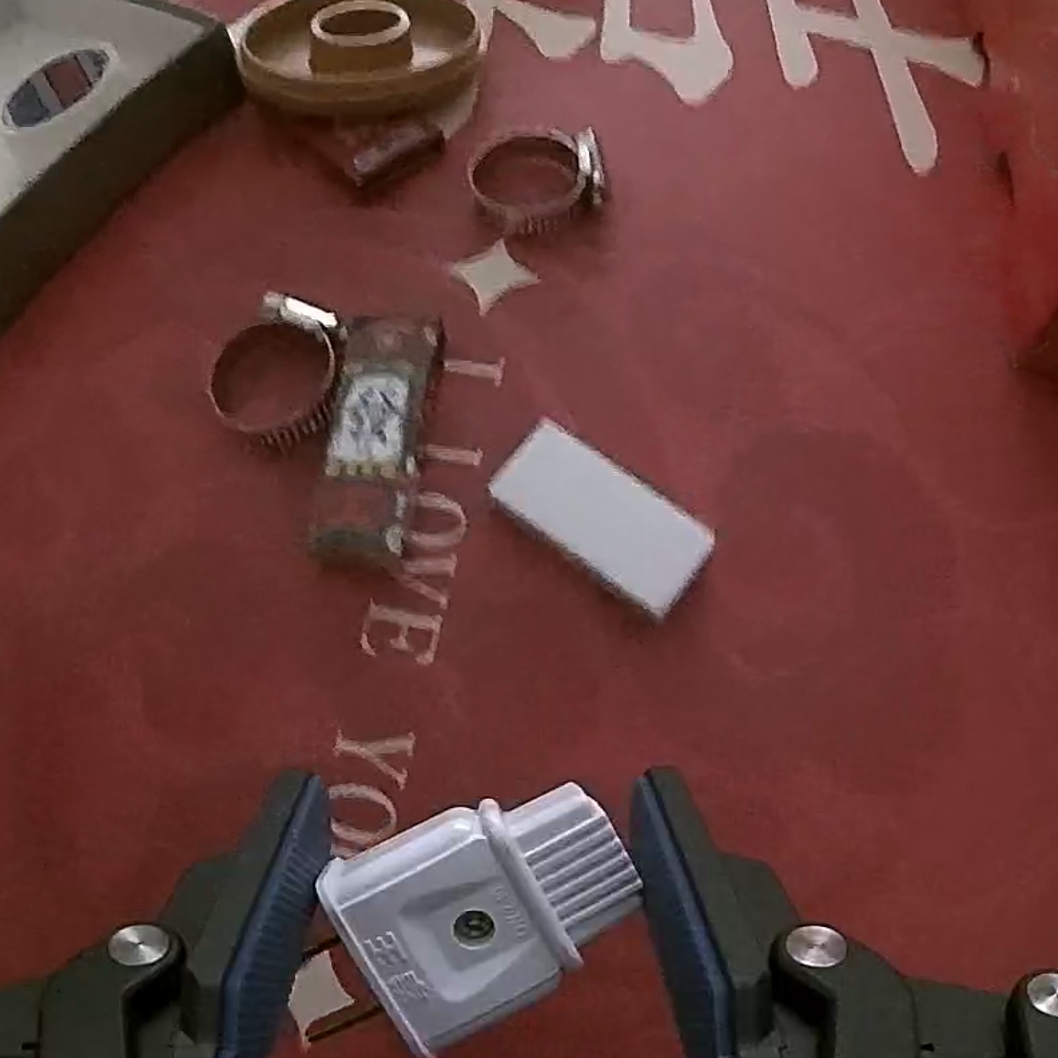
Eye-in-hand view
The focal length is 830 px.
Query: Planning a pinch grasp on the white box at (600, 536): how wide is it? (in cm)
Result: 2.6
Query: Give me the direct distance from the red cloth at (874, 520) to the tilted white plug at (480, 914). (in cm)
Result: 14.4
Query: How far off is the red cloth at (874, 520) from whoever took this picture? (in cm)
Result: 19.1
